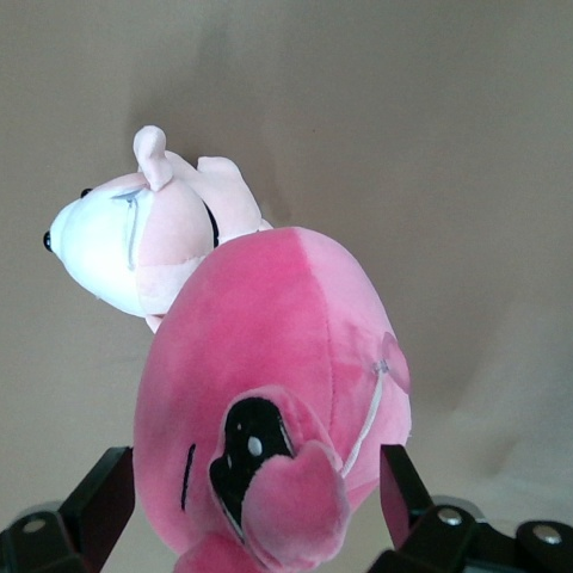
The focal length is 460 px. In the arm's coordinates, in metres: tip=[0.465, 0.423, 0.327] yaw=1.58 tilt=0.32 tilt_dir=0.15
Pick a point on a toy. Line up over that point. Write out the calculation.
Toy: pixel (262, 346)
Going straight down, the gripper lands at: (257, 223)
Offset right in the picture ≈ 0.002 m
Offset up in the picture ≈ 0.041 m (as if seen from straight overhead; perspective puts the point's pixel below the landing spot)
Picture right, in the arm's axes = (cos(yaw), sin(yaw)) = (cos(1.58), sin(1.58)) = (-0.009, 1.000)
Picture up, in the arm's axes = (-sin(yaw), cos(yaw)) = (-1.000, -0.009)
Move = offset right × picture right + offset up × picture up = 0.002 × (-0.009, 1.000) + 0.041 × (-1.000, -0.009) = (-0.041, 0.002) m
Goal = tip + move = (0.465, 0.423) + (-0.041, 0.002) = (0.424, 0.425) m
Length of the move = √((-0.041)² + 0.002²) = 0.041 m
Lined up already (within 0.02 m)? 0.041 ≥ 0.02, so no
